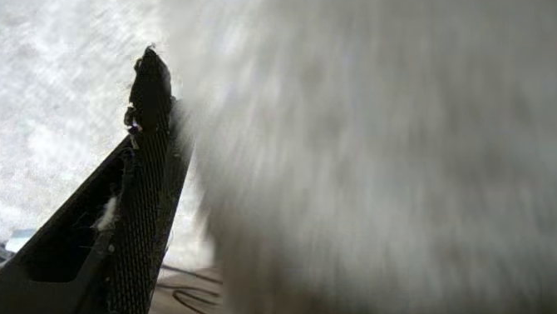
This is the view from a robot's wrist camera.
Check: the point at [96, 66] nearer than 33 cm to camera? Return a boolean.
false
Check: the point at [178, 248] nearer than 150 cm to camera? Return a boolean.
true
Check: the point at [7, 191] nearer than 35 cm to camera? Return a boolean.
false
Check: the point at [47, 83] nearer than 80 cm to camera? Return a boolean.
true
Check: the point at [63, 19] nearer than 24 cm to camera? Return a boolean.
false
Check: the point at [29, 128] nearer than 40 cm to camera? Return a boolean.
false
